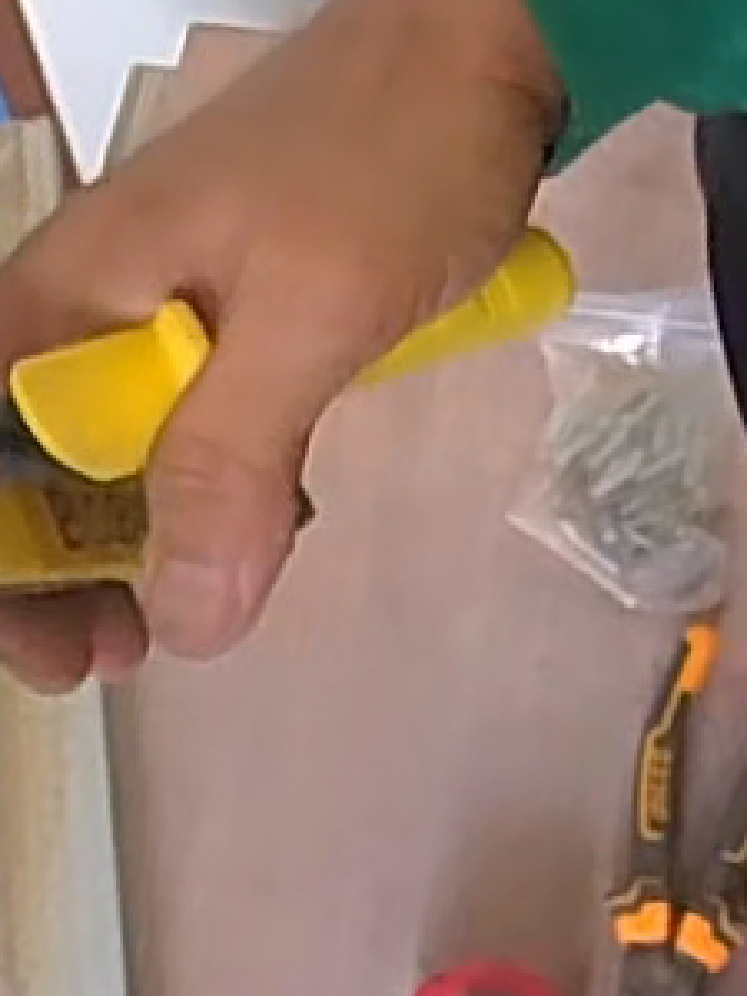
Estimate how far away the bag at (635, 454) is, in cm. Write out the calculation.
Endpoints: (629, 294), (631, 610)
Physical size ≈ 13.7 cm
Size in pixels = sqrt((631 - 629)^2 + (610 - 294)^2) = 316 px
Focal length ≈ 1880 px
Depth = focal length * physical size / size in pixels = 1880 * 13.7 / 316 = 81.5 cm
